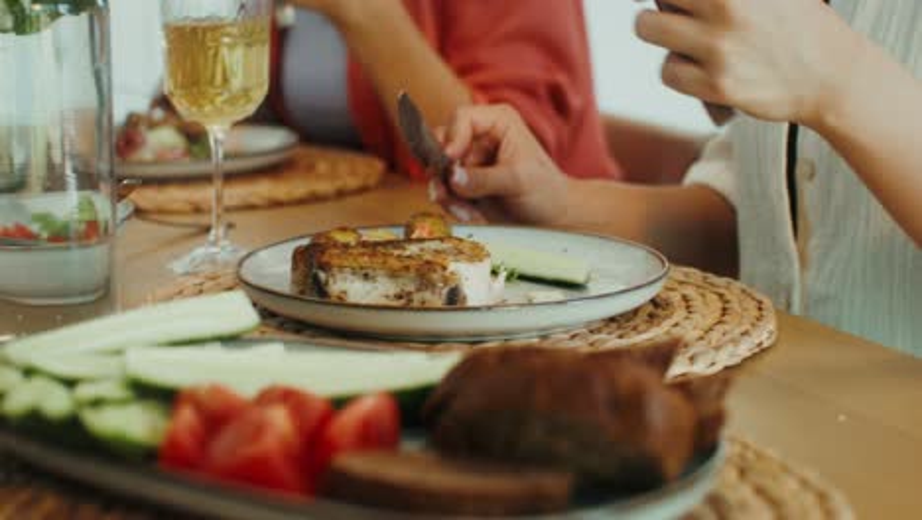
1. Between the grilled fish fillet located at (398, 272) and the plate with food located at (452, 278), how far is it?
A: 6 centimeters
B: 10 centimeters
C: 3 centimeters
C: 3 centimeters
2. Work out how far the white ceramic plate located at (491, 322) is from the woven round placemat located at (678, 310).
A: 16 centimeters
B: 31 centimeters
A: 16 centimeters
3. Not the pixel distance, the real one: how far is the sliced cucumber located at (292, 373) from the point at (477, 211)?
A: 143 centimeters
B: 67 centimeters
B: 67 centimeters
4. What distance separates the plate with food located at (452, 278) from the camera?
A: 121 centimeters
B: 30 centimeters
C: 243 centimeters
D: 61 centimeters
A: 121 centimeters
